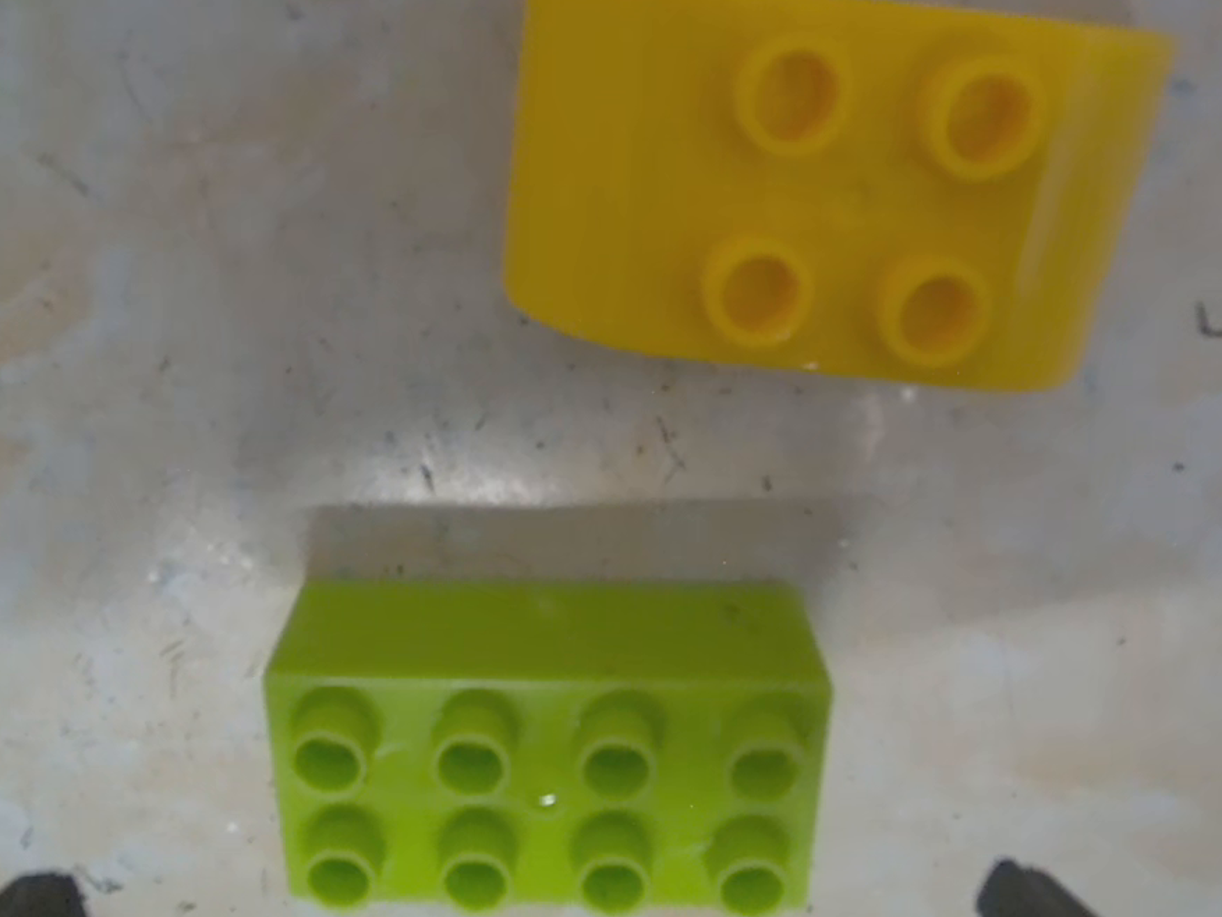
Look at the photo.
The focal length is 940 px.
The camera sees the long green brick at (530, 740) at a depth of 10.3 centimetres.
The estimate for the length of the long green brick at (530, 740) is 5.9 centimetres.
